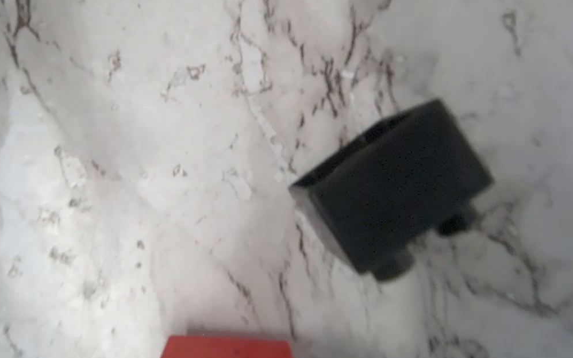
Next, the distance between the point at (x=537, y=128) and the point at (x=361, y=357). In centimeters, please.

7.5 cm.

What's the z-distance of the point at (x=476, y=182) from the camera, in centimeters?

8.6 cm.

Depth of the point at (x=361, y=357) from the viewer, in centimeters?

11.3 cm.

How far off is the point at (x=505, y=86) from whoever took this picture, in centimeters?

11.9 cm.

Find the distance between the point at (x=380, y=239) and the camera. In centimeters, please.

8.3 cm.

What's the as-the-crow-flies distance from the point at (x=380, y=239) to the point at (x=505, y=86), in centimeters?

6.4 cm.

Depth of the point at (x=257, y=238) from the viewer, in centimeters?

11.0 cm.

